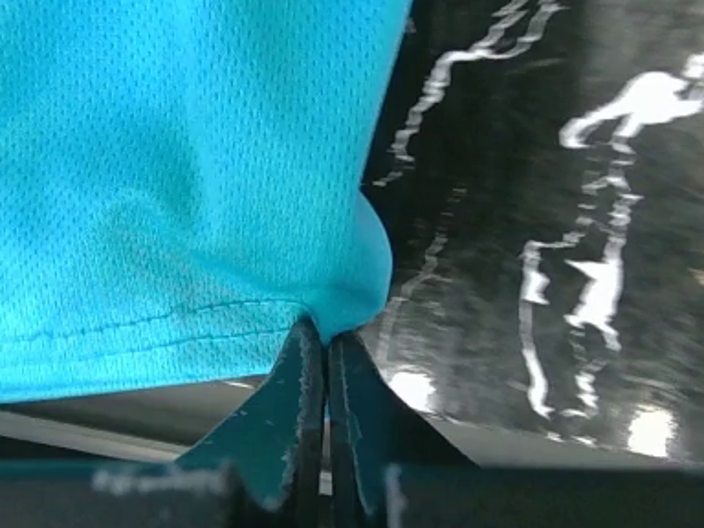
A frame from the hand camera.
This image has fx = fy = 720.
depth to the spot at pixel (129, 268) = 133mm
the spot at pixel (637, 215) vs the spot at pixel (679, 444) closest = the spot at pixel (637, 215)
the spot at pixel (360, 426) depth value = 91mm
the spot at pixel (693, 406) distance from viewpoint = 154mm
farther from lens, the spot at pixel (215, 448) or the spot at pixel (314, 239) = the spot at pixel (314, 239)
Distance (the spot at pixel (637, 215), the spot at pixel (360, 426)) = 74mm
